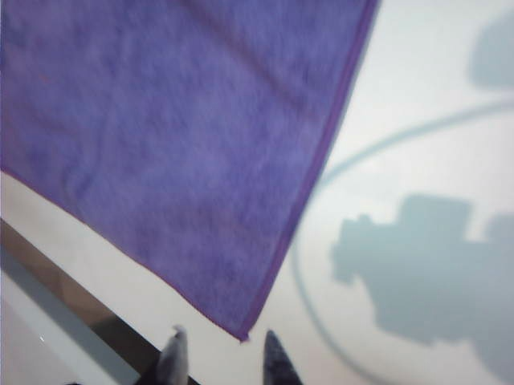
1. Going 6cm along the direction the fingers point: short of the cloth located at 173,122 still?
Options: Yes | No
Yes
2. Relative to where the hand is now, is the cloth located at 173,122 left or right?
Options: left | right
left
